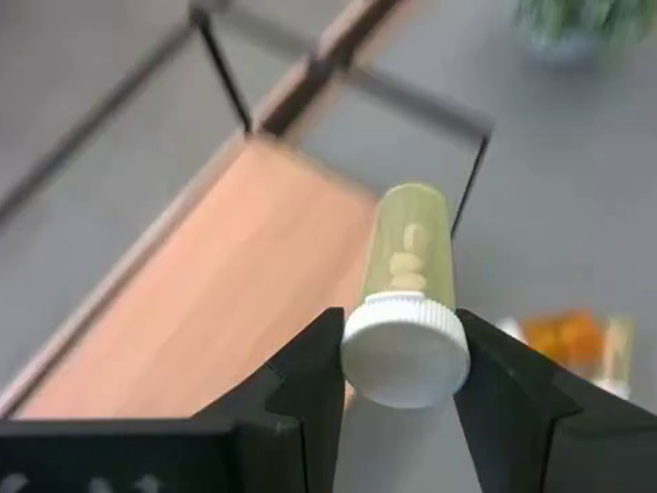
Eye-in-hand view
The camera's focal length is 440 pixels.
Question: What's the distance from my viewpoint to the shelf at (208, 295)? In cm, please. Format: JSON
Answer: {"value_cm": 34.6}

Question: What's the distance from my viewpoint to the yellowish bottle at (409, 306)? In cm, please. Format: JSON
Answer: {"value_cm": 8.3}

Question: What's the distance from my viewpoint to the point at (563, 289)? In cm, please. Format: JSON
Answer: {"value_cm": 35.6}

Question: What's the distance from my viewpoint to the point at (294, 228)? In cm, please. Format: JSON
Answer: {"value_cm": 35.9}

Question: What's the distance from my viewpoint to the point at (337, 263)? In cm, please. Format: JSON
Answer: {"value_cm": 34.3}

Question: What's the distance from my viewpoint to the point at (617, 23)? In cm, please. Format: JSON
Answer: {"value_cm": 34.4}

